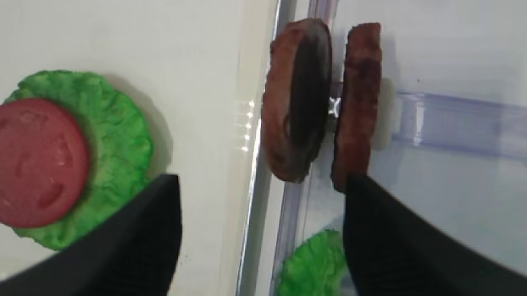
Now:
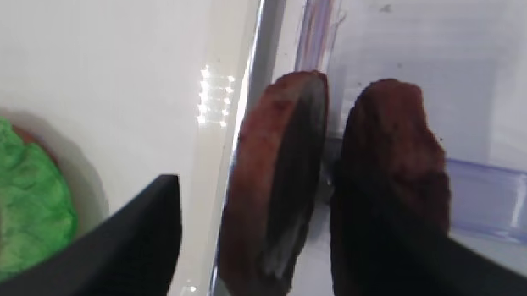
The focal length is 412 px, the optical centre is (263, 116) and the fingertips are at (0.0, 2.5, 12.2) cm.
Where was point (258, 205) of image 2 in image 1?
[284, 86]
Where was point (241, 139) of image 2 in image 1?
[271, 52]
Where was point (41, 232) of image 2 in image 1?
[128, 155]
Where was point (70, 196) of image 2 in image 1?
[148, 128]
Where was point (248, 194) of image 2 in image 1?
[277, 82]
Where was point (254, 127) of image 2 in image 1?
[280, 43]
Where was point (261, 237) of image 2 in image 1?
[286, 105]
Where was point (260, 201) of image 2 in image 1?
[285, 84]
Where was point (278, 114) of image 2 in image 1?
[294, 35]
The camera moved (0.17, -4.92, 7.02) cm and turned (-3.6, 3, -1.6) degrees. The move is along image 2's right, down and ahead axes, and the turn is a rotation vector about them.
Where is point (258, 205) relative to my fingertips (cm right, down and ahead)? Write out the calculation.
In image 1: (284, 86)
Lens distortion: small
Corrected for the turn = (284, 86) rotated by (3.6, -3, 1.6) degrees = (264, 60)
Shift in y = 60 - 205 = -145 px
Pixels from centre = 60 - 116 = -56 px
Depth = (focal length * move down - pixels from centre * move ahead) / shift = (412 * (-4.92) - (-56) * 7.02) / (-145) = (-2027.04 - (-393.12)) / (-145) = -1633.92 / (-145) = 11.3 cm
Right of the camera = (x - centre x) * depth / focal length = (258 - 263) * 11.3 / 412 = -0.1 cm
Down from the camera = (y - centre y) * depth / focal length = (205 - 116) * 11.3 / 412 = 2.4 cm
From the fingertips = (right, down, depth) - fingertips = (-0.1, 2.4, 11.3) - (0.0, 2.5, 12.2) = (-0.1, -0.1, -0.9) cm
Between the fingers? yes
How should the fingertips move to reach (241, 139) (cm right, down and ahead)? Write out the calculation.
In image 1: (271, 52)
Lens distortion: small
Corrected for the turn = (271, 52) rotated by (3.6, -3, 1.6) degrees = (252, 25)
Shift in y = 25 - 139 = -114 px
Pixels from centre = 25 - 116 = -91 px
Depth = (focal length * move down - pixels from centre * move ahead) / shift = (412 * (-4.92) - (-91) * 7.02) / (-114) = (-2027.04 - (-638.82)) / (-114) = -1388.22 / (-114) = 12.2 cm
Right of the camera = (x - centre x) * depth / focal length = (241 - 263) * 12.2 / 412 = -0.7 cm
Down from the camera = (y - centre y) * depth / focal length = (139 - 116) * 12.2 / 412 = 0.7 cm
From the fingertips = (right, down, depth) - fingertips = (-0.7, 0.7, 12.2) - (0.0, 2.5, 12.2) = (-0.7, -1.8, 0.0) cm
Between the fingers? maybe
